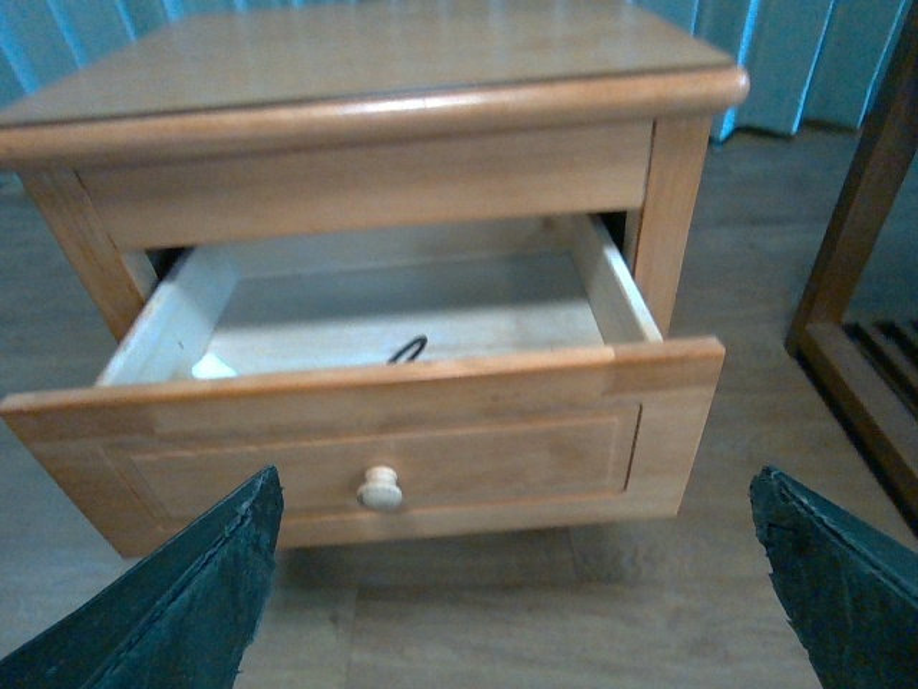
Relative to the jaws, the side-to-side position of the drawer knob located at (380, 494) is 0.053 m to the left.
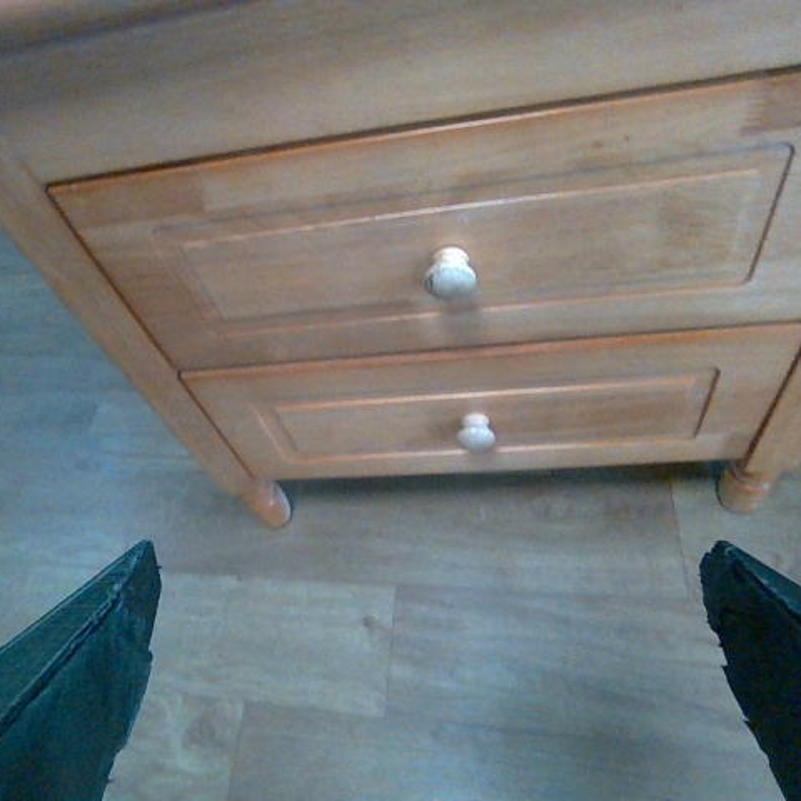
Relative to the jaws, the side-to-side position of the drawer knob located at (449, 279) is 0.033 m to the right.
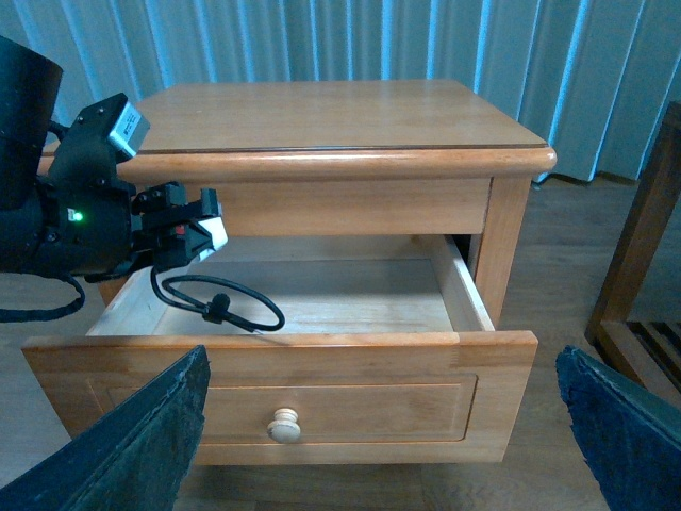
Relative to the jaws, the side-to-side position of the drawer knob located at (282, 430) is 0.053 m to the left.
